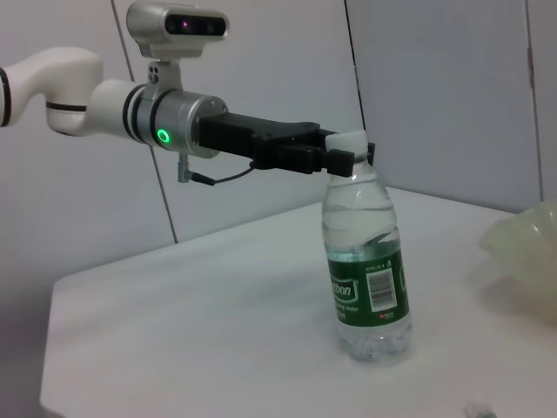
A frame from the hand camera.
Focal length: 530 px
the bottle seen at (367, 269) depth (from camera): 39.5 cm
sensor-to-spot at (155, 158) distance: 86.5 cm
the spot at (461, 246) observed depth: 63.9 cm
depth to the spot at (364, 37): 92.5 cm
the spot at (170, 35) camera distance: 42.9 cm
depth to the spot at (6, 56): 75.5 cm
